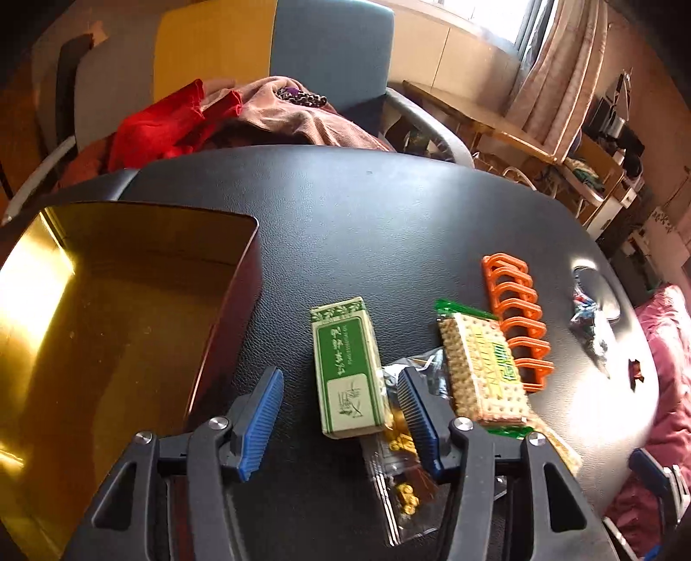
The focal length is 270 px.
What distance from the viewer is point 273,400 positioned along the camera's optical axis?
0.104m

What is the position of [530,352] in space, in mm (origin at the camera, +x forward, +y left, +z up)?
(183, -165, -44)

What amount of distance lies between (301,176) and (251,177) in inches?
2.19

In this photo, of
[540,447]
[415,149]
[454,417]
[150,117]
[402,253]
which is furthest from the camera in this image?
[415,149]

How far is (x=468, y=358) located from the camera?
0.145 m

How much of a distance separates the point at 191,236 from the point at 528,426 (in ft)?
0.864

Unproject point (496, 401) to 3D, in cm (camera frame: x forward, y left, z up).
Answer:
(12.4, -8.9, -5.6)

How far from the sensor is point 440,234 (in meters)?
0.252

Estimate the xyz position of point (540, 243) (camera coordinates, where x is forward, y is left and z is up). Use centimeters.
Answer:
(29.5, -28.9, 8.4)

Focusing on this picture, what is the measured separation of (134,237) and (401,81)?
1.220m

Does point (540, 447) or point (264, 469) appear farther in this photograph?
point (264, 469)

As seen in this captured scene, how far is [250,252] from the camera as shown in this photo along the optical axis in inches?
5.33

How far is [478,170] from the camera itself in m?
0.378

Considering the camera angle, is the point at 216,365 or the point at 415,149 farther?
the point at 415,149

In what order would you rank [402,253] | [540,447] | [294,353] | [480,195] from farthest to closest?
1. [480,195]
2. [402,253]
3. [294,353]
4. [540,447]

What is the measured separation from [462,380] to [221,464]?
13.4cm

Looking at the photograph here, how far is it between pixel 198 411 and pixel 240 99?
1.750 feet

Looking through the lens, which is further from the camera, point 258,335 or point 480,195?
point 480,195

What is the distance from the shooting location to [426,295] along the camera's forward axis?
0.204 meters

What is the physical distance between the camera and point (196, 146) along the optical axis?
15.55 inches

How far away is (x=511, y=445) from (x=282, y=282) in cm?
17.0

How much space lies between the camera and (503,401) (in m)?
0.125

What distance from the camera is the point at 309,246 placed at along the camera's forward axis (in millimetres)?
213
